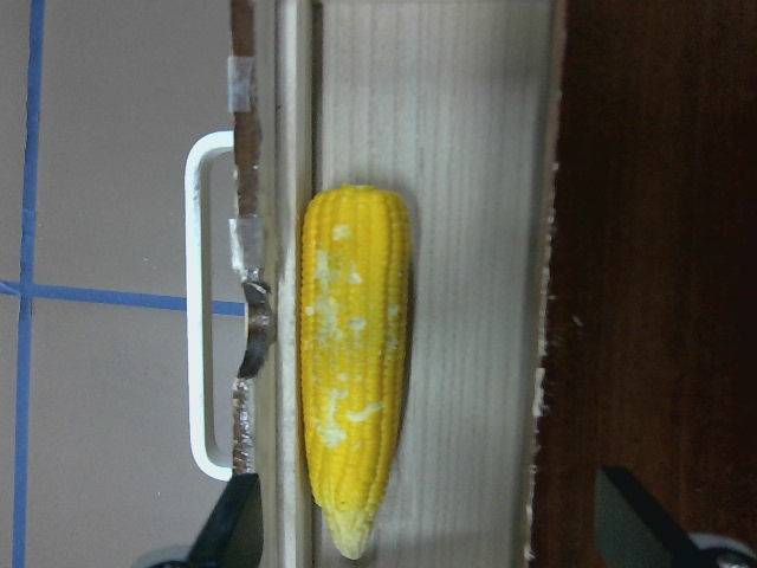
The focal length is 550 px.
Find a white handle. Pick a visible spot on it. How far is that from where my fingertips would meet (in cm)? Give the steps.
Where the fingertips would meet: at (424, 483), depth ≈ 16.0 cm
White handle: at (214, 144), depth ≈ 25.0 cm
Ahead = object depth - fingertip depth = 25.0 - 16.0 = 9.0 cm
Right of the fingertips ≈ -8.8 cm
Down from the fingertips ≈ -12.2 cm
Straight-line distance = √(ahead² + right² + down²) = √(9.0² + (-8.8)² + (-12.2)²) = 17.5 cm
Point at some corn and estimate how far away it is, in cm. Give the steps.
Location: (356, 231)
Edges: (301, 370), (403, 374)
Size in the image = √((403 - 301)² + (374 - 370)²) = 102 px
Real size ≈ 4.3 cm
Distance from the camera = focal length × real size / size in the image = 550 × 4.3 / 102 = 23.2 cm
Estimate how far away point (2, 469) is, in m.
0.43
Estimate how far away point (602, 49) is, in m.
0.19
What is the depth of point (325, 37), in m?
0.24
